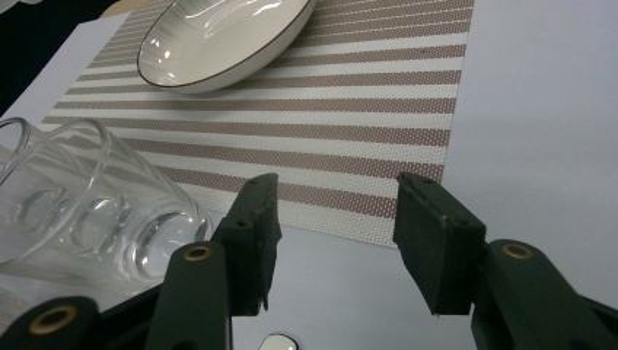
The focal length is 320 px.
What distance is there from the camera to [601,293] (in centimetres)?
11.6

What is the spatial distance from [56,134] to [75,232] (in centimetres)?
6.6

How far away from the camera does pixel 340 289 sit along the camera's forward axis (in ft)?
0.496

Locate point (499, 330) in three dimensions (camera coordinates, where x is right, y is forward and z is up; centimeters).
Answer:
(3.7, 6.2, -3.0)

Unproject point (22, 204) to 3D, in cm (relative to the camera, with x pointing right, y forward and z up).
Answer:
(-15.2, 16.7, -1.5)

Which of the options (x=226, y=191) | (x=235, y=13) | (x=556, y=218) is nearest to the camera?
(x=556, y=218)

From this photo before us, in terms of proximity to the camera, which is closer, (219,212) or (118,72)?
(219,212)

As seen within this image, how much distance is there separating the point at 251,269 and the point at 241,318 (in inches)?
4.03

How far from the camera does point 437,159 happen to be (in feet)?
0.546

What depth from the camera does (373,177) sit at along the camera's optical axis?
17.5cm

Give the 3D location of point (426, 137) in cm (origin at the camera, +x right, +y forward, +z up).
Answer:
(6.5, 17.6, 2.1)

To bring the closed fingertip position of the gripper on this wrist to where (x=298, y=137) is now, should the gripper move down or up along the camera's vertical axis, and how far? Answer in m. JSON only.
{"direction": "up", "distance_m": 0.032}

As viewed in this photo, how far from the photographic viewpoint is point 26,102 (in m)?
0.428

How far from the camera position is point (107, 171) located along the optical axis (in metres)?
0.134

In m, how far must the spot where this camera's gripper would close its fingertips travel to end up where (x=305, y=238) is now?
0.066

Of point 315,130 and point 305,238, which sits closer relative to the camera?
point 305,238

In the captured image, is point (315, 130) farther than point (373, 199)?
Yes

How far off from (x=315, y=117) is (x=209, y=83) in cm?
8.5

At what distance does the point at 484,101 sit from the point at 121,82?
36.0cm

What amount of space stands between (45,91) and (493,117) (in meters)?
0.528

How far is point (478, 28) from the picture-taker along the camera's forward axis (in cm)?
20.2

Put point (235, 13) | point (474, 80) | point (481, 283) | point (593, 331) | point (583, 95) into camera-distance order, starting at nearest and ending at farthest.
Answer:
1. point (593, 331)
2. point (481, 283)
3. point (583, 95)
4. point (474, 80)
5. point (235, 13)

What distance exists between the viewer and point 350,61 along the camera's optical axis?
0.230m

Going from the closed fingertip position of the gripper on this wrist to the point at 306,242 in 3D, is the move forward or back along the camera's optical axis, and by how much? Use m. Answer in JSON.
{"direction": "forward", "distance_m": 0.058}

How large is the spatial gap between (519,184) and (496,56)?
8.6 cm

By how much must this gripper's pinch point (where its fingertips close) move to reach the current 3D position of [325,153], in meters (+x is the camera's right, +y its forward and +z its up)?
(0.002, 0.083, 0.020)

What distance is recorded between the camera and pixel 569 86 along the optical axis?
0.160 meters
